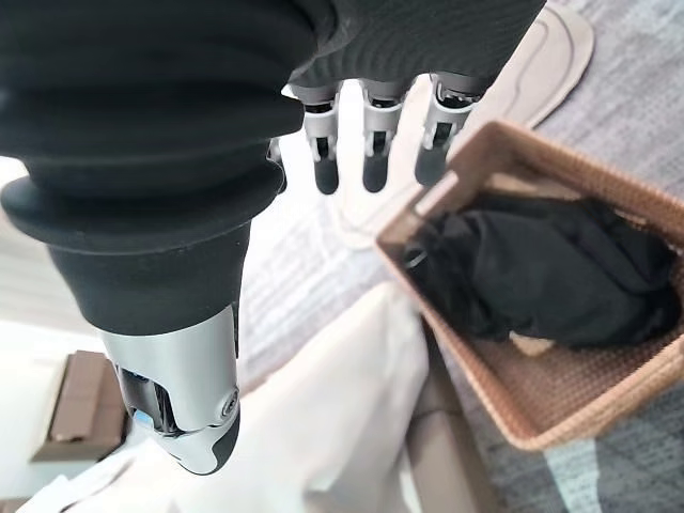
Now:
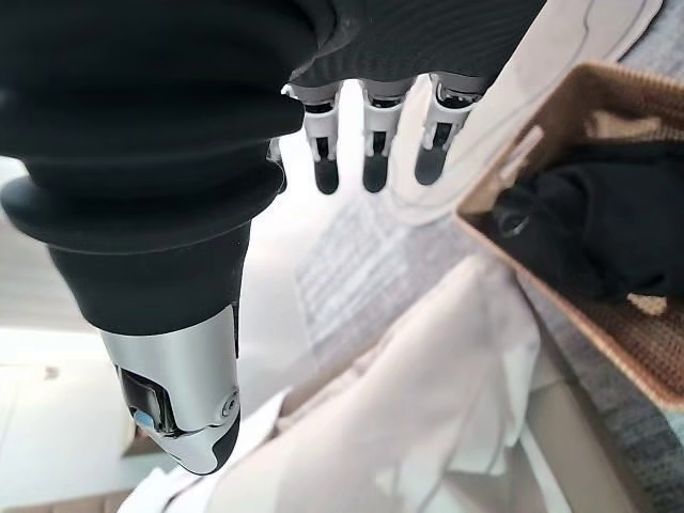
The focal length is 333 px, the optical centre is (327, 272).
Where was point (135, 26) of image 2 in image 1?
on the gripper
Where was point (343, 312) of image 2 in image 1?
[281, 327]
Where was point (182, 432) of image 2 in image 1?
on the gripper
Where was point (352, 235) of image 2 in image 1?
[299, 252]
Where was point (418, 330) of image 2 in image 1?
[322, 349]
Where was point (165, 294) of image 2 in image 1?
on the gripper
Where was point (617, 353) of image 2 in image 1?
[483, 386]
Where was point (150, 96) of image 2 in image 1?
on the gripper
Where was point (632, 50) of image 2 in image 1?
[551, 115]
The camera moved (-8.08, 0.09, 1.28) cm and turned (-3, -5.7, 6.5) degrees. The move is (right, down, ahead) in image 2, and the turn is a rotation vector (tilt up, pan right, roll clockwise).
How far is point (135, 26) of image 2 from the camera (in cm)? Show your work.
In image 1: it moves with the camera, so can't triangulate
Depth by eye ≈ 3.9 cm
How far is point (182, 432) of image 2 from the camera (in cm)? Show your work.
In image 1: it moves with the camera, so can't triangulate
Depth by eye ≈ 7.2 cm
